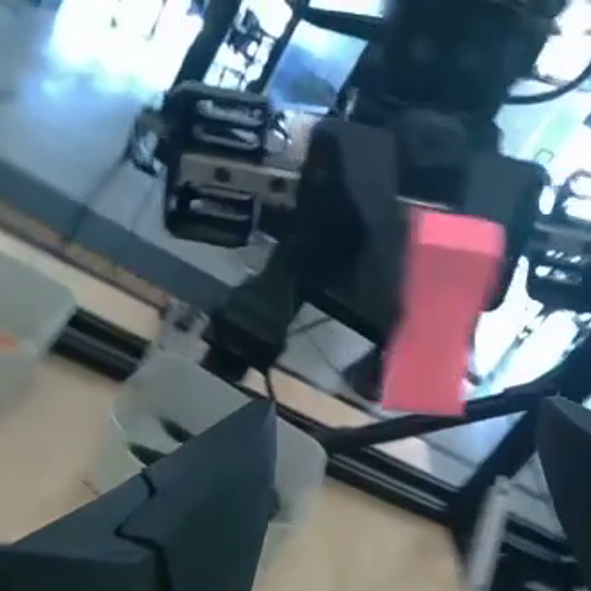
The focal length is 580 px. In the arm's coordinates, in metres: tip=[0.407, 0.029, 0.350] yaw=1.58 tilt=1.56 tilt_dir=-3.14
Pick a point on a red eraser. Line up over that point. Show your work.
Red eraser: pixel (454, 258)
Going straight down, the gripper lands: below the image
Error right in the image: about 0.000 m
Error up in the image: about 0.044 m
Image right, in the arm's axes = (cos(yaw), sin(yaw)) = (cos(1.58), sin(1.58)) = (-0.009, 1.000)
Image up, in the arm's axes = (-sin(yaw), cos(yaw)) = (-1.000, -0.009)
Move = error right * image right + error up * image up = 0.000 * (-0.009, 1.000) + 0.044 * (-1.000, -0.009) = (-0.044, 0.000) m
New position = tip + move = (0.407, 0.029) + (-0.044, 0.000) = (0.363, 0.029) m
Length of the move = sqrt((-0.044)^2 + 0.000^2) = 0.044 m
Already lined up (within 0.02 m)? 0.044 >= 0.02, so no
